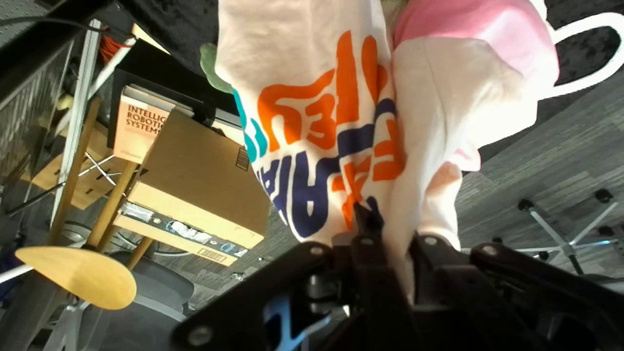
<question>Give the depth of the spot at pixel (591, 65) relative to the camera.
[A] 25.9 centimeters
[B] 46.4 centimeters
[C] 148.0 centimeters
[D] 82.8 centimeters</question>
<answer>[B] 46.4 centimeters</answer>
<question>Give the depth of the spot at pixel (551, 247) relative to the camera.
[A] 58.2 centimeters
[B] 218.7 centimeters
[C] 112.9 centimeters</question>
<answer>[B] 218.7 centimeters</answer>
<question>Give the depth of the spot at pixel (606, 15) relative to the camera.
[A] 68.1 centimeters
[B] 41.3 centimeters</question>
<answer>[B] 41.3 centimeters</answer>
<question>Give the depth of the spot at pixel (240, 148) relative to the camera.
[A] 291.9 centimeters
[B] 102.6 centimeters
[C] 173.1 centimeters</question>
<answer>[B] 102.6 centimeters</answer>
<question>Give the depth of the spot at pixel (235, 199) relative to the camera.
[A] 91.8 centimeters
[B] 45.3 centimeters</question>
<answer>[A] 91.8 centimeters</answer>
